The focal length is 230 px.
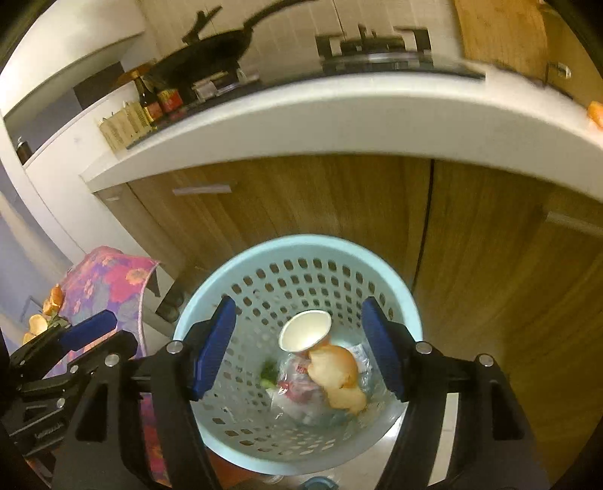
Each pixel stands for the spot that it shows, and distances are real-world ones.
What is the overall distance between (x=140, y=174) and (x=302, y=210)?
320 millimetres

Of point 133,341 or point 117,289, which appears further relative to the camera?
point 117,289

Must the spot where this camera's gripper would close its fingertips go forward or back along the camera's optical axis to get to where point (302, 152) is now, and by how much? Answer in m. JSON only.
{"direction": "forward", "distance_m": 0.066}

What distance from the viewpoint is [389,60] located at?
0.245m

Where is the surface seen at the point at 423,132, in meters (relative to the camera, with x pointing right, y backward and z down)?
(0.088, -0.136, -0.080)

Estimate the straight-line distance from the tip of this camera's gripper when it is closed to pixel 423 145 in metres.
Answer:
0.143

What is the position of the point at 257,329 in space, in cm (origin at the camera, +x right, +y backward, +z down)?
(-7.1, -36.6, 14.1)

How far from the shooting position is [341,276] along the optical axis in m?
0.303

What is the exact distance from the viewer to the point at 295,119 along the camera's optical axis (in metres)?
0.171

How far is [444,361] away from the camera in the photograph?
61 millimetres

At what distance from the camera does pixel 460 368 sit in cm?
6.1

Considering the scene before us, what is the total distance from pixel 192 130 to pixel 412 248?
0.292 metres

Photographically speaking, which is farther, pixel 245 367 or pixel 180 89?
pixel 180 89

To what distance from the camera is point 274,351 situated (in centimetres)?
39.6

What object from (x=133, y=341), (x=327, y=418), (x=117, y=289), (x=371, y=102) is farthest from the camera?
(x=327, y=418)

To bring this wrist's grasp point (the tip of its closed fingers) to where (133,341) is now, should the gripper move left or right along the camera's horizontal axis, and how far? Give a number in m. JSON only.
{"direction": "left", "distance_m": 0.107}

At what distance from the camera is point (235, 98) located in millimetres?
263

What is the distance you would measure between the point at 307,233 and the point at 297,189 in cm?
7.6

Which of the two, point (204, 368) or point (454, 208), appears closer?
point (204, 368)

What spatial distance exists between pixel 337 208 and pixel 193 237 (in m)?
0.375

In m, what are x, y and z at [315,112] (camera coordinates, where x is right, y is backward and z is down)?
(0.011, -0.160, -0.103)

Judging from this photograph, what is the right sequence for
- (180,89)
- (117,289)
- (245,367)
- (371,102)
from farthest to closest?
(180,89) > (245,367) > (117,289) > (371,102)

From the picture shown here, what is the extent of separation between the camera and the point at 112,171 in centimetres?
38.9

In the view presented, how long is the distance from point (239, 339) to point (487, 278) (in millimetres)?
371

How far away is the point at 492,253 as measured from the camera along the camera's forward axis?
200 millimetres

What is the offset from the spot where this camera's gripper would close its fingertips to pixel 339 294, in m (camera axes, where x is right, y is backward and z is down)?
(0.056, -0.205, 0.037)

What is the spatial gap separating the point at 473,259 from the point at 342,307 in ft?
0.686
